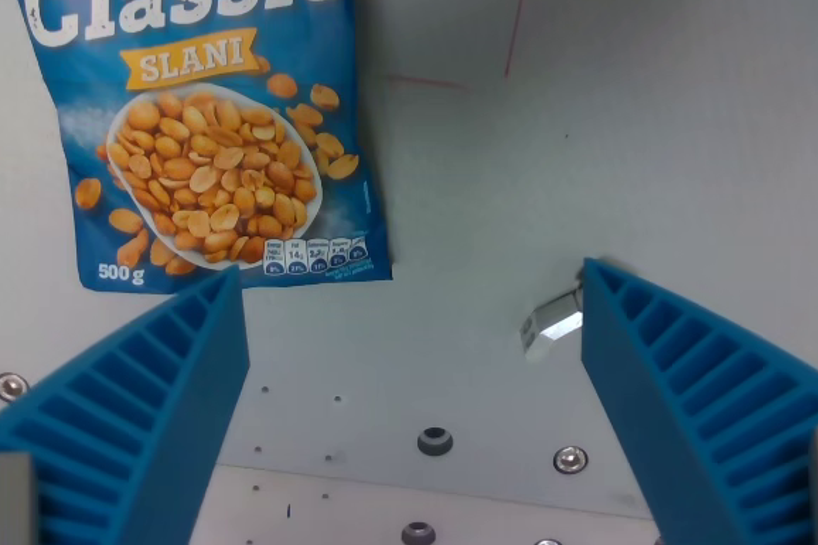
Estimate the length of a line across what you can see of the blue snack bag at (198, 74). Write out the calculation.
Actual size ≈ 12.1 cm
Opposite edges: (48, 89), (354, 60)
Size in pixels = √((354 - 48)² + (89 - 60)²) = 307 px
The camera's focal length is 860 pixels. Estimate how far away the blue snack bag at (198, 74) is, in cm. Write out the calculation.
Distance from the camera = focal length × actual size / size in pixels = 860 × 12.1 / 307 = 33.9 cm
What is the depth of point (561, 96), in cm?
36.1
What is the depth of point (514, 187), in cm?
37.9
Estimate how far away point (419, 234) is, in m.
0.389
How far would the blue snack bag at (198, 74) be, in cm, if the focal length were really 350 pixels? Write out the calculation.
Distance from the camera = focal length × actual size / size in pixels = 350 × 12.1 / 307 = 13.8 cm
